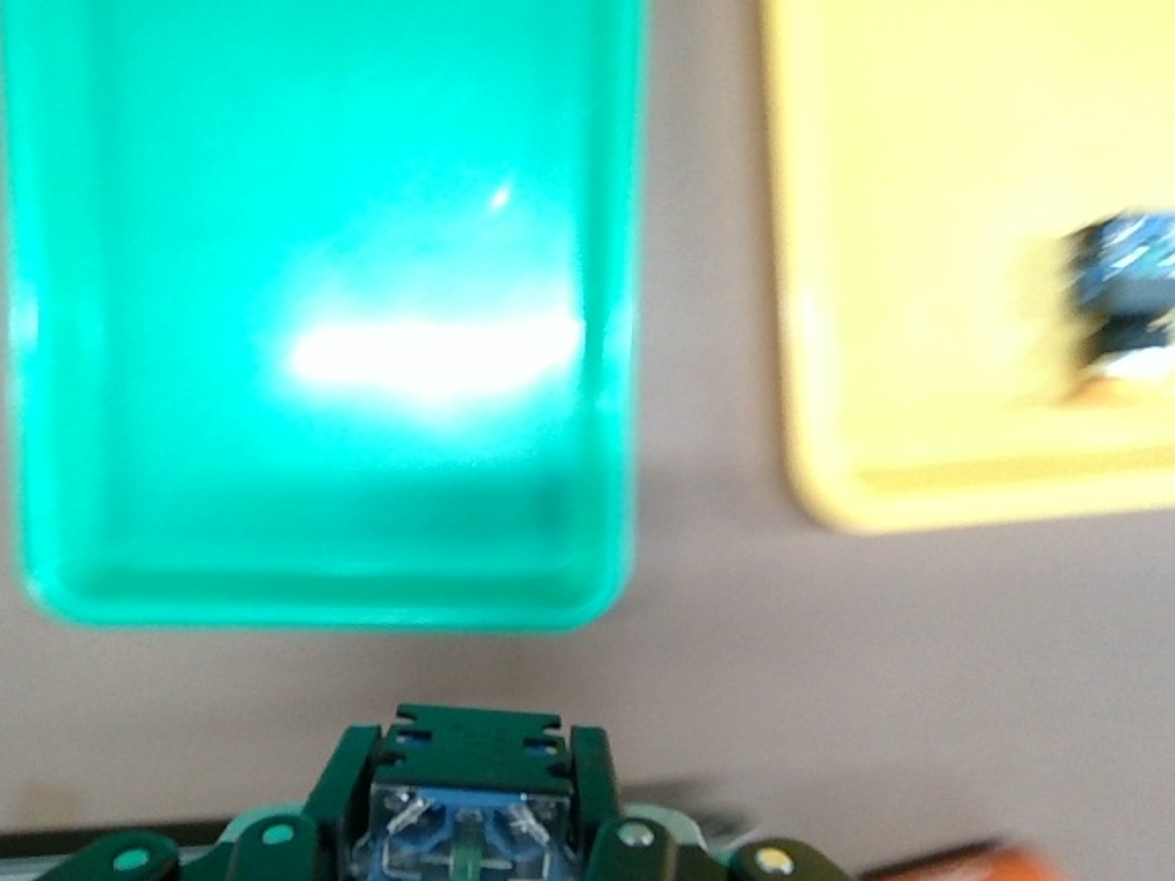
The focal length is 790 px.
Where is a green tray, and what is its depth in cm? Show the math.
Location: (315, 304)
Opposite edges: (9, 315), (633, 315)
Size in the image = 633 − 9 = 624 px
Physical size ≈ 25.5 cm
Depth = focal length × physical size / size in the image = 790 × 25.5 / 624 = 32.3 cm
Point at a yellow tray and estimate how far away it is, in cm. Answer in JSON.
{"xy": [930, 266], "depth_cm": 34.8}
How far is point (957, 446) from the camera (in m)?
0.357
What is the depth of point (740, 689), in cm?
36.5
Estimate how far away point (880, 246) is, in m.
0.346
